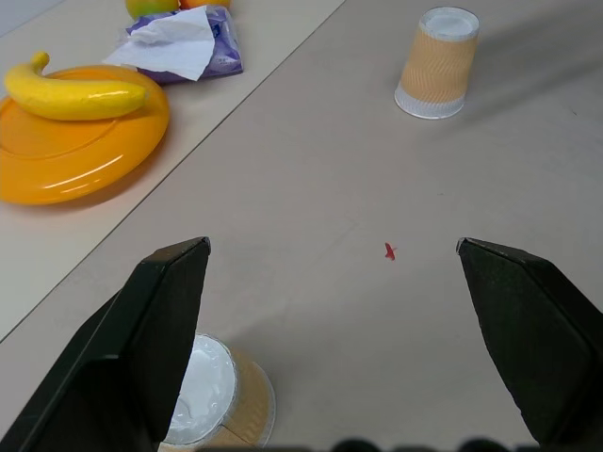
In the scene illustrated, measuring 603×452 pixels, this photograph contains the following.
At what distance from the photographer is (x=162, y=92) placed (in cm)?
38.8

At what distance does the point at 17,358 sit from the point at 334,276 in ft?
0.790

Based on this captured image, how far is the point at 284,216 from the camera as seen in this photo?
324 millimetres

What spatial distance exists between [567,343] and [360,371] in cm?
20.1

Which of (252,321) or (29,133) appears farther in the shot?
(29,133)

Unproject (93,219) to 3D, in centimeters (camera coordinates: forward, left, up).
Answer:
(33.2, 18.8, 0.9)

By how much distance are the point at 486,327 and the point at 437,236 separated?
0.225 meters

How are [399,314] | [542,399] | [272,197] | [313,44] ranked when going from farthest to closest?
[313,44], [272,197], [399,314], [542,399]

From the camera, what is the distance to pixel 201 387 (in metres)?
0.172

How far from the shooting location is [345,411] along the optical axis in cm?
23.5

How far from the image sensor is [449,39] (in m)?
0.322

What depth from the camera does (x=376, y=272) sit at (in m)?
0.288

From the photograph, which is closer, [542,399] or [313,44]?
[542,399]

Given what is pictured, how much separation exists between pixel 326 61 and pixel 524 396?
0.441 m

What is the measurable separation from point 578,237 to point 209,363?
0.295 meters

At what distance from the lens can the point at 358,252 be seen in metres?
0.299

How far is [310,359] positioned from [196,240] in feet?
0.598

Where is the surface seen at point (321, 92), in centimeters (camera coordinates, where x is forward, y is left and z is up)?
(41.4, -2.2, 15.3)

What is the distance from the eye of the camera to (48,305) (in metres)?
0.289

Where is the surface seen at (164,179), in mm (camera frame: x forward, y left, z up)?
(357, 133, 49)

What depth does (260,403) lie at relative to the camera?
8.22 inches

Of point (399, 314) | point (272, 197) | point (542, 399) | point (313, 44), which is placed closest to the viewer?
point (542, 399)

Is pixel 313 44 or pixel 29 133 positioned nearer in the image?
pixel 29 133
